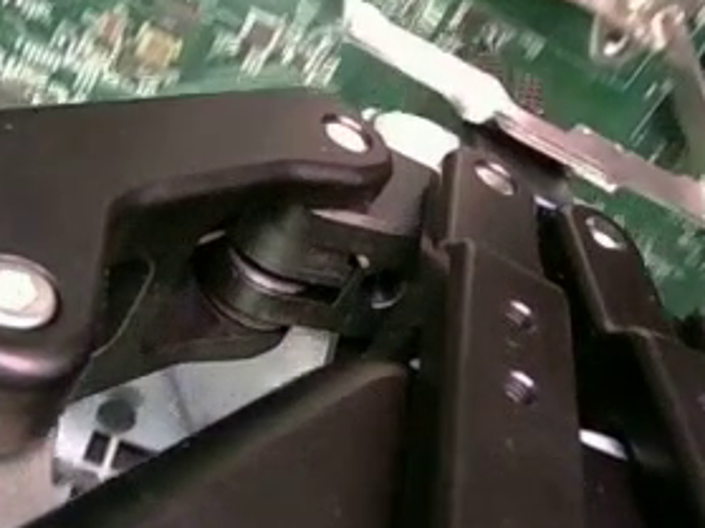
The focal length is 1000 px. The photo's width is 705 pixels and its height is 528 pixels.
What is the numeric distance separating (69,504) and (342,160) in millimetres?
56

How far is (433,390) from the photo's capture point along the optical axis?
8.4cm

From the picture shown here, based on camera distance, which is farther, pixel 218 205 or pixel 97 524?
pixel 218 205

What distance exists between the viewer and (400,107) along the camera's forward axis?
19.8 cm

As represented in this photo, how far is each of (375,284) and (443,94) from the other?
1.82 inches

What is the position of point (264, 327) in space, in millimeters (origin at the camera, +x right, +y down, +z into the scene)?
(-10, 7, 115)

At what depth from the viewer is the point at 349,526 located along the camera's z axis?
0.243 feet

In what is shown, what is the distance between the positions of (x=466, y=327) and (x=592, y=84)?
0.390 feet

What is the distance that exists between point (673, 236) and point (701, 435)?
13.2 centimetres

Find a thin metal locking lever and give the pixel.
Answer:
(693, 107)

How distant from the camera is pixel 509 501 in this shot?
73 mm

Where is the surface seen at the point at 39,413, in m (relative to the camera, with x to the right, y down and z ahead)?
(-0.022, 0.011, 0.073)

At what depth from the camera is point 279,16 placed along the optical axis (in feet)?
0.62

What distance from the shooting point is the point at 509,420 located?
8.0cm

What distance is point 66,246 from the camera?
0.264 ft

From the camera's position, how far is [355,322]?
0.12 metres

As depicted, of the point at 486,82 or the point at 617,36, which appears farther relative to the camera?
the point at 617,36

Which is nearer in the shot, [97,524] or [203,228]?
[97,524]
